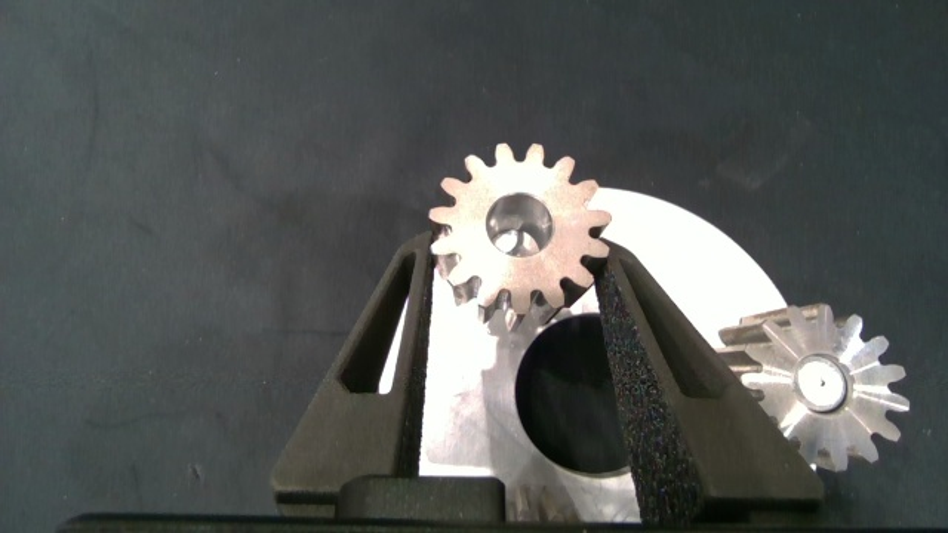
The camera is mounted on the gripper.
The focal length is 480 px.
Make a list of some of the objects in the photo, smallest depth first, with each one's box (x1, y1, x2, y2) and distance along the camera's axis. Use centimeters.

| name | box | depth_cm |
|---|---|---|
| silver metal gear | [721, 304, 909, 471] | 12.0 |
| silver metal disc | [419, 188, 785, 523] | 15.0 |

